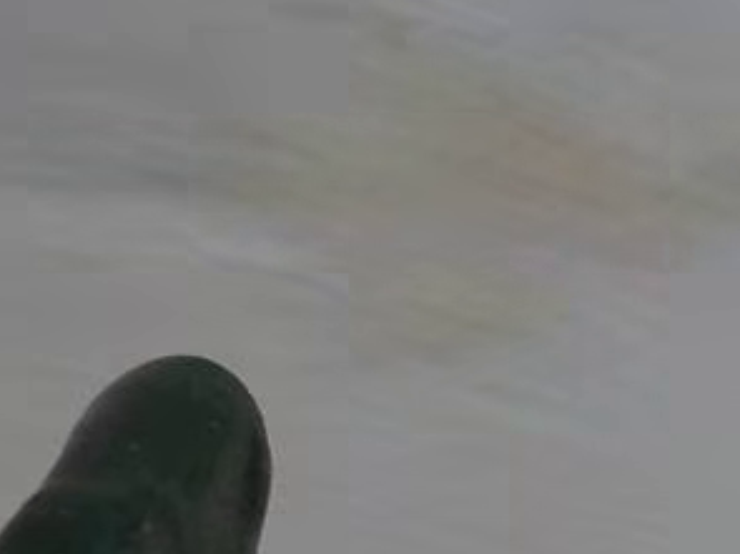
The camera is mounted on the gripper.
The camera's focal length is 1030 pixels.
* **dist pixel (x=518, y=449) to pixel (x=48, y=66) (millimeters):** 89
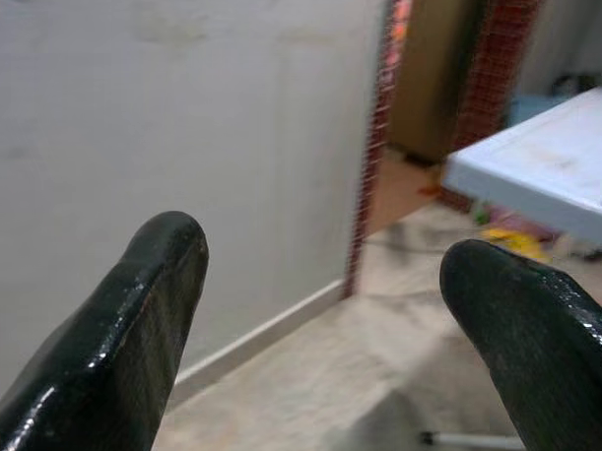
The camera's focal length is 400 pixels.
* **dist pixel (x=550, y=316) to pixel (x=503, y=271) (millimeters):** 15
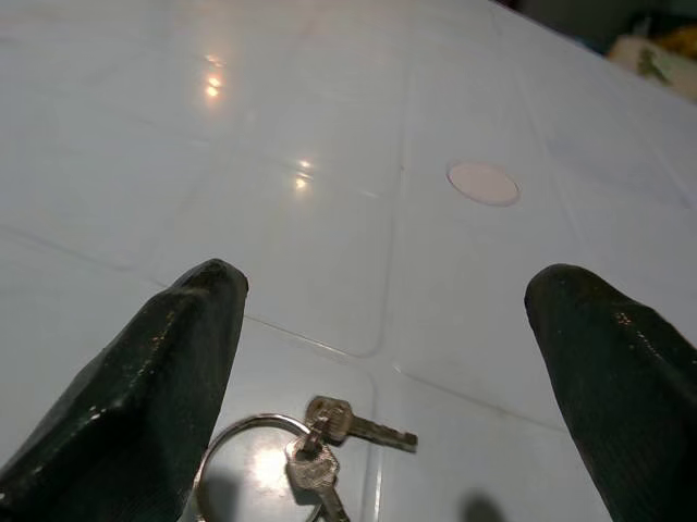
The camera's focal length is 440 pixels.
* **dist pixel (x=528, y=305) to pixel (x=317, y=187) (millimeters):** 169
